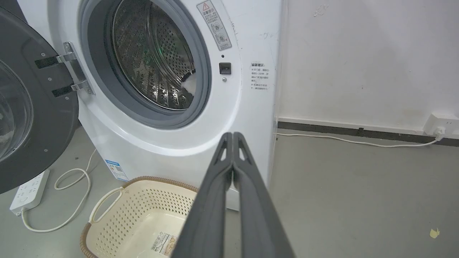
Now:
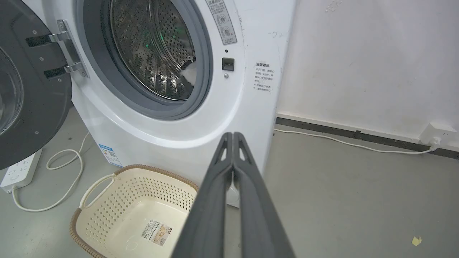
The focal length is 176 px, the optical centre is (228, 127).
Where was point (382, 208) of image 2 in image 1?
[394, 202]
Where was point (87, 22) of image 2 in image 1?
[91, 43]
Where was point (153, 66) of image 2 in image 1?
[155, 81]
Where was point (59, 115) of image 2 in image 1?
[67, 132]
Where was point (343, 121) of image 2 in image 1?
[344, 120]
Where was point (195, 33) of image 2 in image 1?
[192, 43]
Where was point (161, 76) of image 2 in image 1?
[163, 90]
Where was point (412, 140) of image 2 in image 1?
[416, 132]
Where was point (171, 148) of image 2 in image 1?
[176, 156]
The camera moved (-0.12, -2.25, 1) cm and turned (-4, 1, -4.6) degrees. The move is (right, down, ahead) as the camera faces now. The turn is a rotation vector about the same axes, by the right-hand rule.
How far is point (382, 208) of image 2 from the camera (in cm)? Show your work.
In image 1: (394, 202)
Lens distortion: too large to triangulate
Estimated depth ≈ 58.8 cm
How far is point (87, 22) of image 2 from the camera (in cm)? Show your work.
In image 1: (91, 43)
Lens distortion: too large to triangulate
Estimated depth ≈ 38.0 cm
